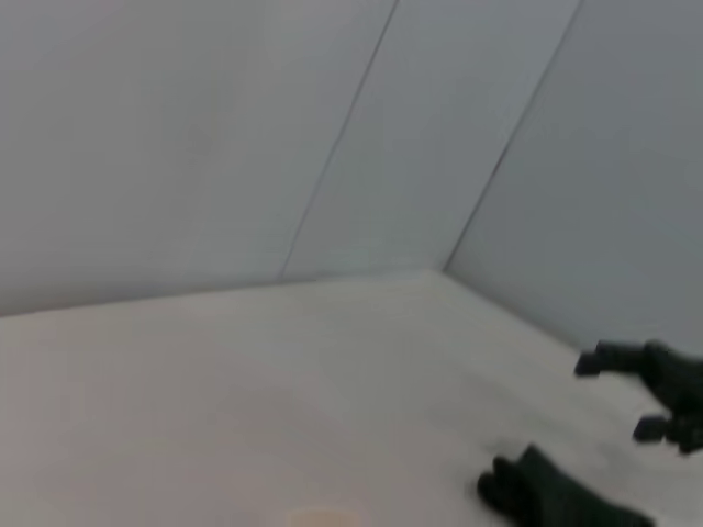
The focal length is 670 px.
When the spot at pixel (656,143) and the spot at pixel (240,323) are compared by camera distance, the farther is the spot at pixel (656,143).
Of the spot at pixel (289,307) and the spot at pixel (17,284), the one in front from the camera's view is the spot at pixel (17,284).
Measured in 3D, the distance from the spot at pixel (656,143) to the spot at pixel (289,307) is 0.512 metres.
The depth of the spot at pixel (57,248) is 0.457 metres.
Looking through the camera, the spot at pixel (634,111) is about 0.839 metres away.
